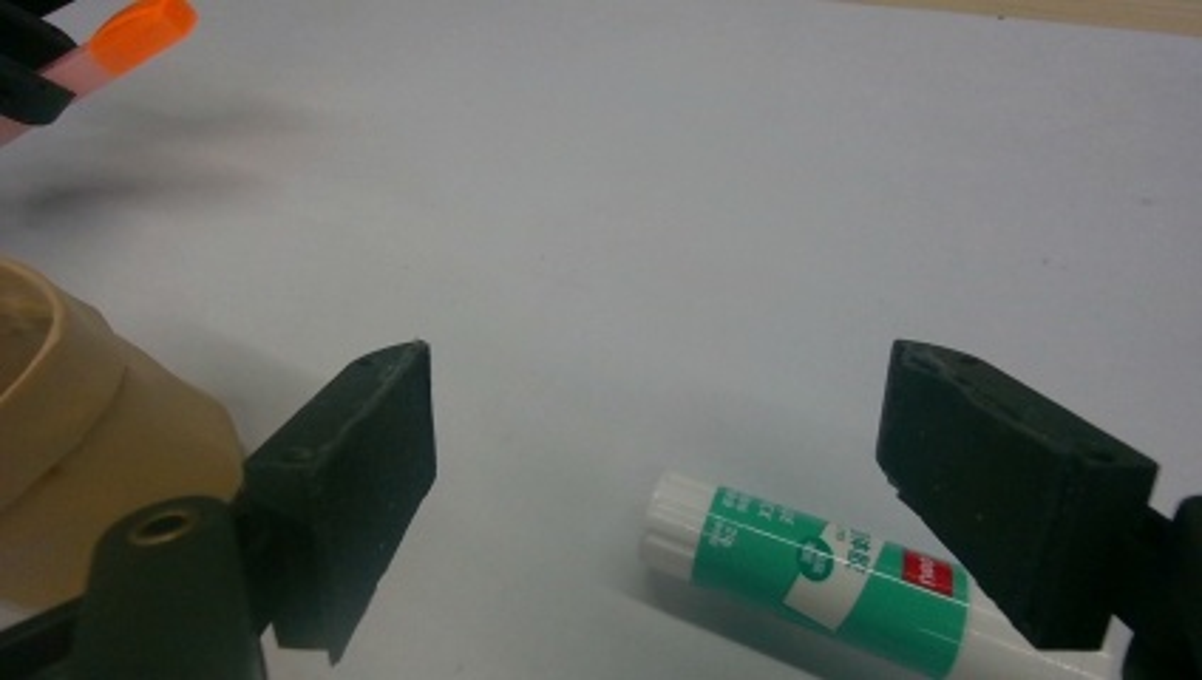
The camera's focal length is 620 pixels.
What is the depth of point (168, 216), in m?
0.288
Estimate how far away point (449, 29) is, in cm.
37.2
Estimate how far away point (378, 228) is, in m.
0.264
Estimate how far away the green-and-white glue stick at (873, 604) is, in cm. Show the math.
Real size: about 2.3 cm
Edge pixels: (858, 643), (897, 545)
Apparent size = sqrt((897 - 858)^2 + (643 - 545)^2) = 105 px
Depth = focal length * real size / apparent size = 620 * 2.3 / 105 = 13.6 cm
